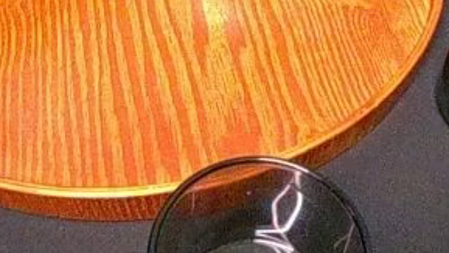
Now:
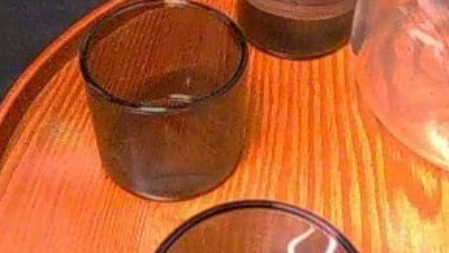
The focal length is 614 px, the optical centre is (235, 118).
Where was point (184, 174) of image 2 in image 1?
out of view
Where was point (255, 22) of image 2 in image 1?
out of view
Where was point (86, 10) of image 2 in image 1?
out of view
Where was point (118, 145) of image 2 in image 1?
out of view
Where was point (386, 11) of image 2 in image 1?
out of view
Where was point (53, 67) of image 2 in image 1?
out of view
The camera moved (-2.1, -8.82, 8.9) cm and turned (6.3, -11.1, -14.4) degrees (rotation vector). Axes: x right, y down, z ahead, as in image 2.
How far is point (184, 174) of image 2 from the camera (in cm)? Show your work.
Match in image 1: out of view, so can't triangulate
Depth ≈ 25.3 cm
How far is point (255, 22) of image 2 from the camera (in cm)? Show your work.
Match in image 1: out of view, so can't triangulate
Depth ≈ 32.1 cm
